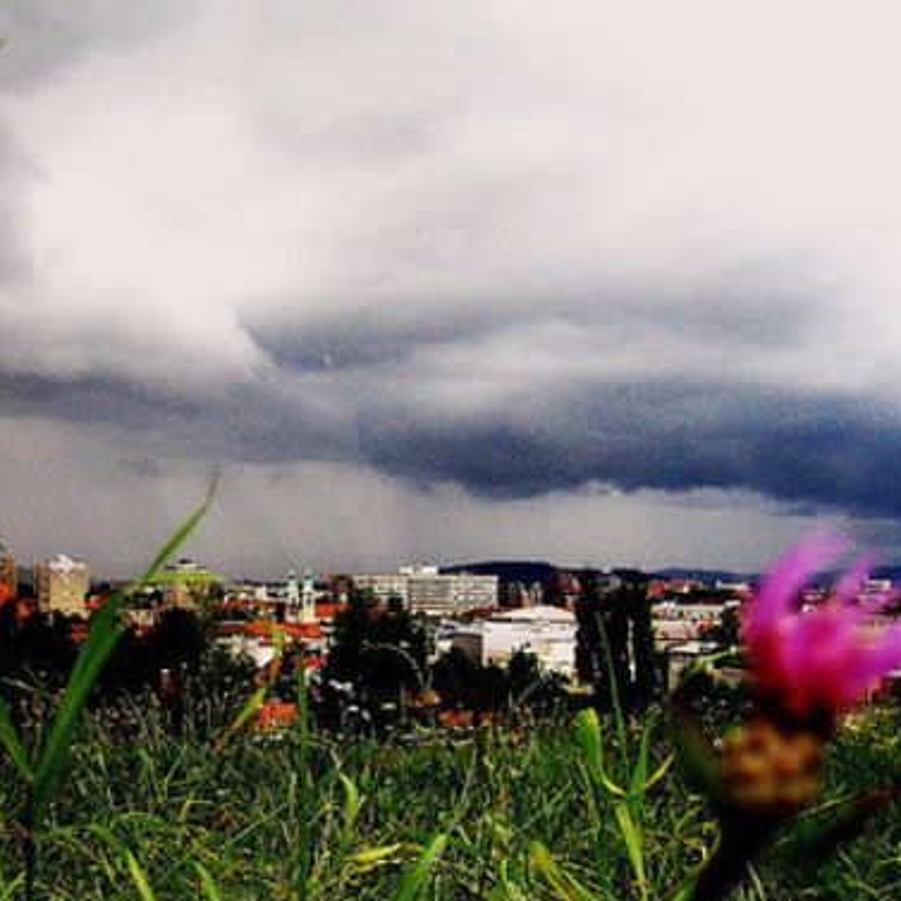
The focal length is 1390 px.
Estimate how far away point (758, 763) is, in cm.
20.6
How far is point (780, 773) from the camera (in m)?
0.206
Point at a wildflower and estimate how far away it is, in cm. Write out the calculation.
Pixel: (804, 679)
Edges: (754, 818), (840, 541)
Size in the image = √((840 − 754)² + (818 − 541)²) = 290 px
Physical size ≈ 4.3 cm
Distance = focal length × physical size ÷ size in the image = 1390 × 4.3 ÷ 290 = 20.6 cm
